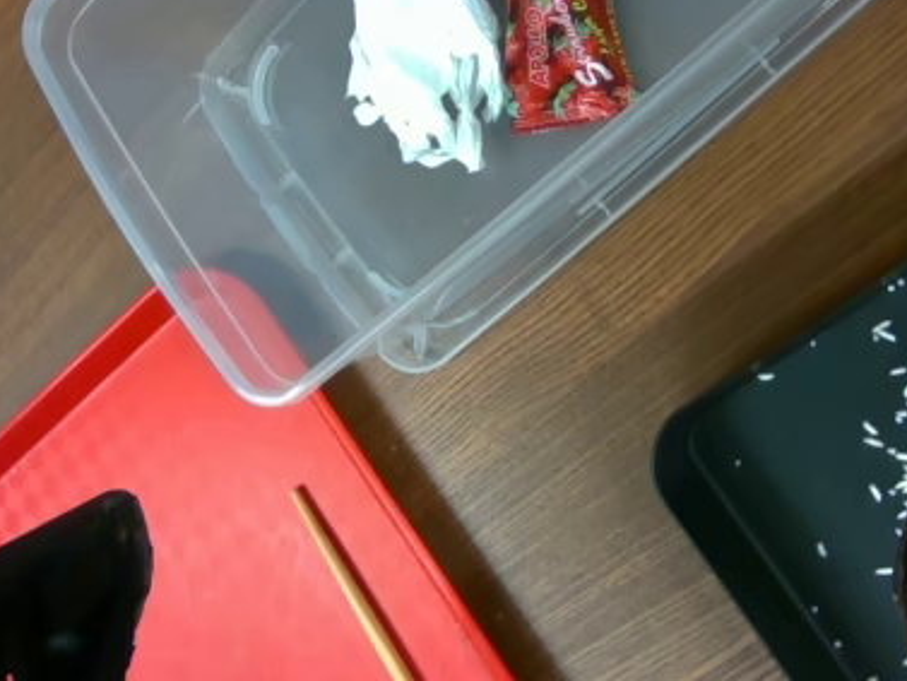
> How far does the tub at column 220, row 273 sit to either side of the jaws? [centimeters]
Left by 11.2 cm.
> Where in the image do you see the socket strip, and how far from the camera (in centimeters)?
I don't see a socket strip.
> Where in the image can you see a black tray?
column 795, row 540
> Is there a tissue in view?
Yes.
